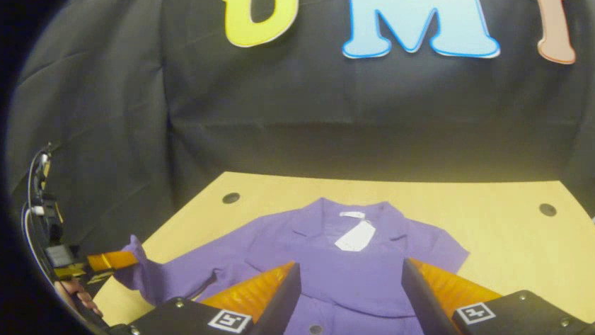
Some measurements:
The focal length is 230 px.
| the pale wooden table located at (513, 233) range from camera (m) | 0.259 |
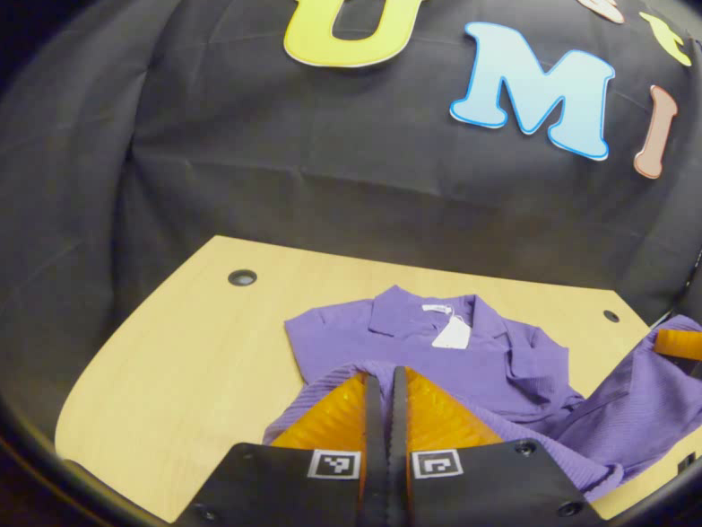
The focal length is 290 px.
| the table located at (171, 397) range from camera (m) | 0.278 |
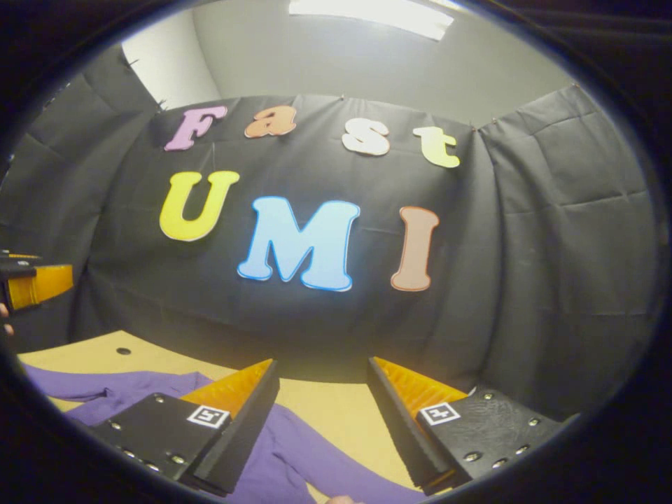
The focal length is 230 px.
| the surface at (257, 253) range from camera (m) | 0.648 |
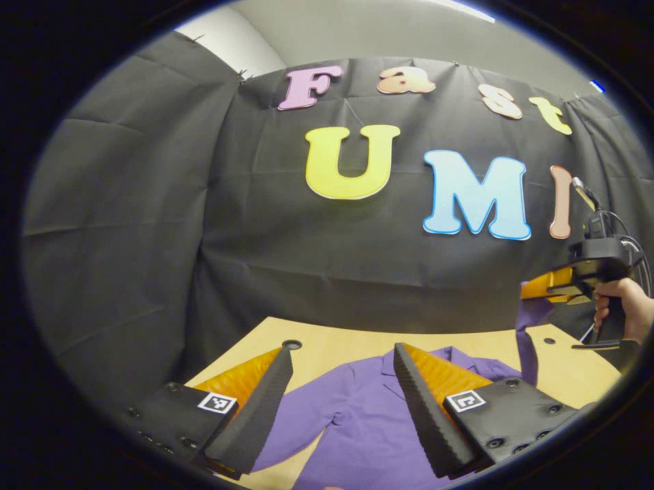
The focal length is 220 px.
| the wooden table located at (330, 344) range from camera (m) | 0.579 |
